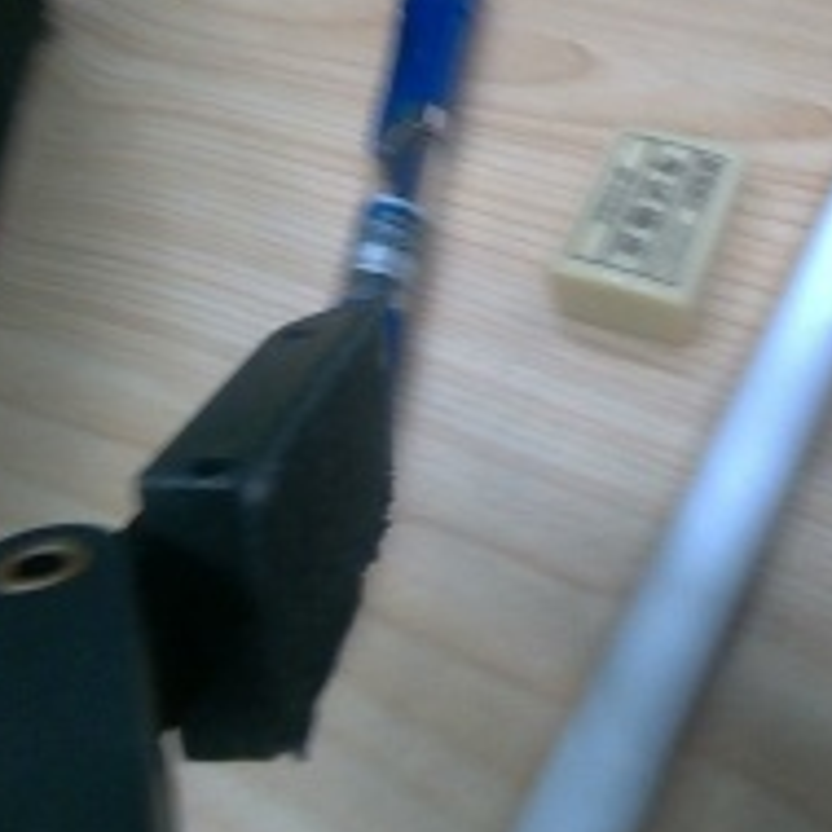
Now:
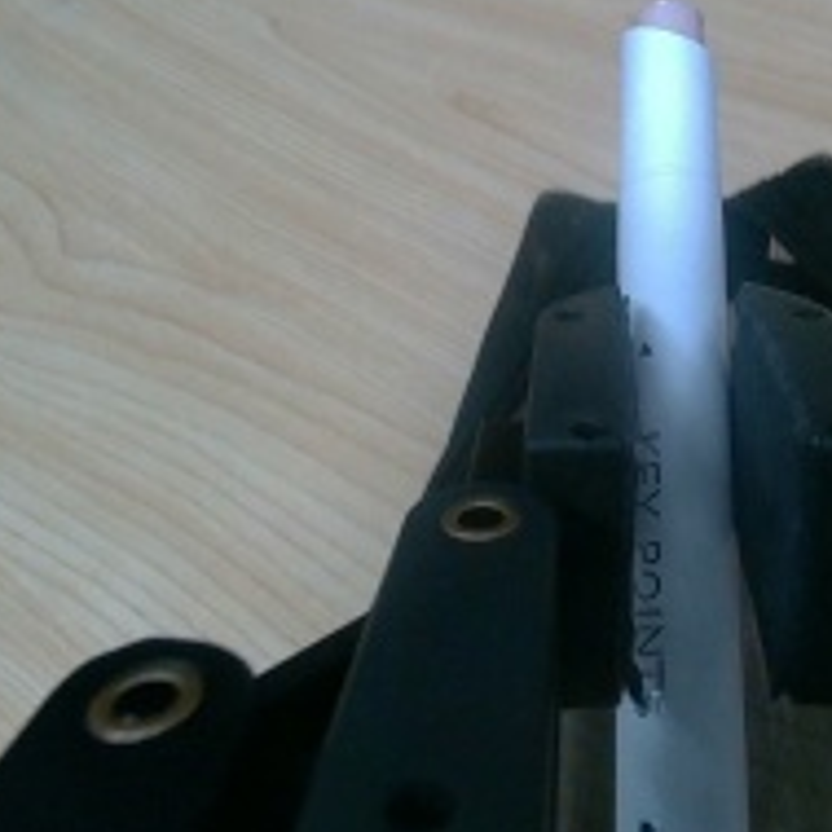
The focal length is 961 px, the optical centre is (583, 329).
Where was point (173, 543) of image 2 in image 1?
out of view
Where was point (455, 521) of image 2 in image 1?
on the gripper
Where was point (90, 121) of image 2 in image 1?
out of view
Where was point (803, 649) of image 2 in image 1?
on the gripper
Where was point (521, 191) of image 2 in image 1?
out of view
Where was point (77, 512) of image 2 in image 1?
out of view
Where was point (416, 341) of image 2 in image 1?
out of view
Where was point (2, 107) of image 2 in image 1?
out of view
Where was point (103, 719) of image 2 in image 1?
on the gripper
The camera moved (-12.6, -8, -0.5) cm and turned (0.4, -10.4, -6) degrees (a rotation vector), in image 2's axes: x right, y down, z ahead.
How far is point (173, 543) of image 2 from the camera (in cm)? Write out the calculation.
Same point in image 1: out of view, so can't triangulate
Depth by eye ≈ 22.8 cm
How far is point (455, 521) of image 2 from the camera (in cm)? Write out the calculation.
Same point in image 1: it moves with the camera, so can't triangulate
Depth by eye ≈ 7.2 cm
